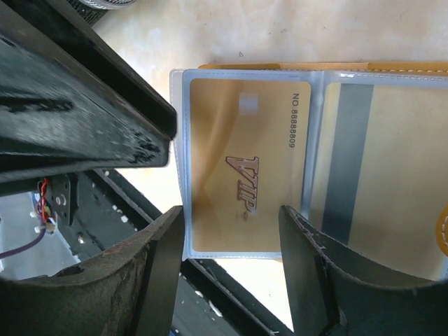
[request] Work out how long the yellow-gold credit card @ (249, 113) is.
A: 4.1 cm
B: 1.1 cm
C: 8.1 cm
D: 2.1 cm
[reply] C
[request] how wide would u say the yellow-gold credit card @ (249, 113) is
A: 2.6 cm
B: 5.1 cm
[reply] B
